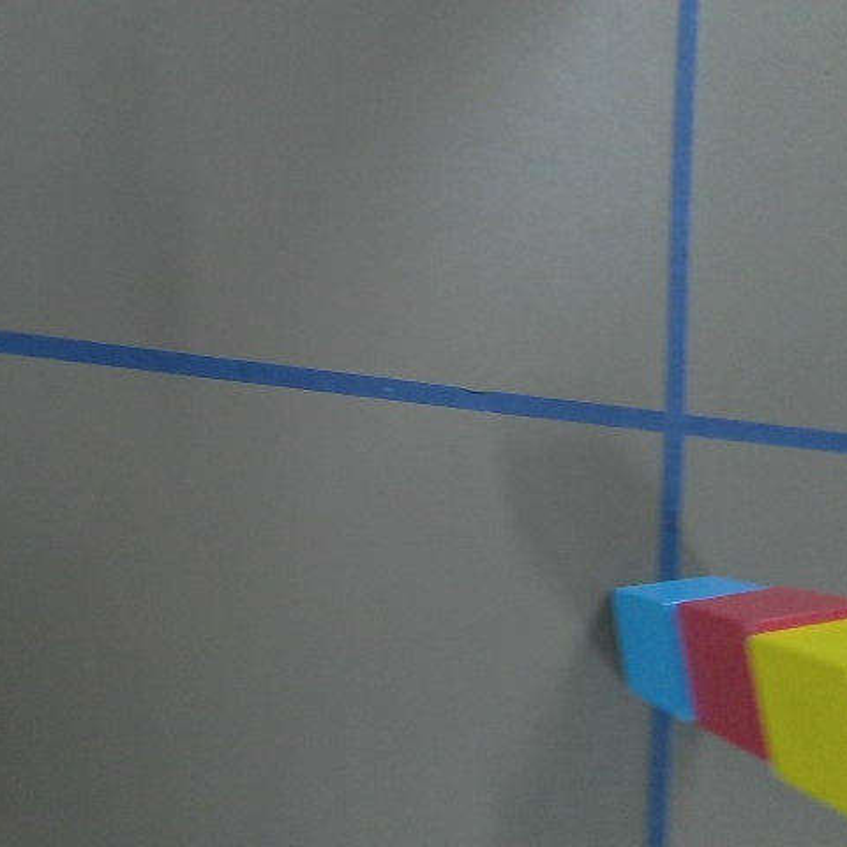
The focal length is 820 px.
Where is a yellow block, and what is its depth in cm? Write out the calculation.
Location: (823, 674)
Edge pixels: (822, 625), (822, 800)
Size in pixels = 800 − 625 = 175 px
True size ≈ 5.6 cm
Distance = focal length × true size ÷ size in pixels = 820 × 5.6 ÷ 175 = 26.2 cm
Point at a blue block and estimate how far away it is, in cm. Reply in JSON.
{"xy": [646, 618], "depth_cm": 34.8}
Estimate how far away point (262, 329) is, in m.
0.38
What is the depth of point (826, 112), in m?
0.41
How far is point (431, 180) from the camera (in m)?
0.39
